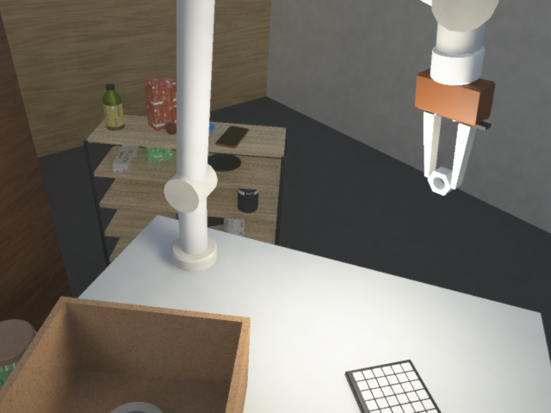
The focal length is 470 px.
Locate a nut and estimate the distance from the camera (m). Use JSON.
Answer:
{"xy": [438, 183], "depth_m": 0.799}

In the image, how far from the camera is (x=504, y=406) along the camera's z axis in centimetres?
81.7

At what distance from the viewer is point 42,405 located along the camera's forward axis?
27.20 inches

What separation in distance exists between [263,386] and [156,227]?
518 mm

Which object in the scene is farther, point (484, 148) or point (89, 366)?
point (484, 148)

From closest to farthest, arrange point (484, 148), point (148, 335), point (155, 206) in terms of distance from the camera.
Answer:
point (148, 335), point (155, 206), point (484, 148)

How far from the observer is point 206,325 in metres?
0.728

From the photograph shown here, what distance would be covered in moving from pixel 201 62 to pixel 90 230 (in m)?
1.736

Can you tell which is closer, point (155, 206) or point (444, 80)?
point (444, 80)

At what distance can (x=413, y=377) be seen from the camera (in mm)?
834

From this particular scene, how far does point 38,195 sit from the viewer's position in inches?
51.02

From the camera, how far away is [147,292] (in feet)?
3.234

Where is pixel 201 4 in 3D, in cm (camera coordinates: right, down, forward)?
(-11.8, -32.0, 74.3)

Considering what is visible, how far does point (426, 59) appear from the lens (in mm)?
2723

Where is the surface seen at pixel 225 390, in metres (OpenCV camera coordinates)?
(-0.085, 0.315, 0.805)

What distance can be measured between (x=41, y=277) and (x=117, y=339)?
75.6cm

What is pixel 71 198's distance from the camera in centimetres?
252.0

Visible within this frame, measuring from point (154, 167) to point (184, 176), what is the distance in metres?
0.880
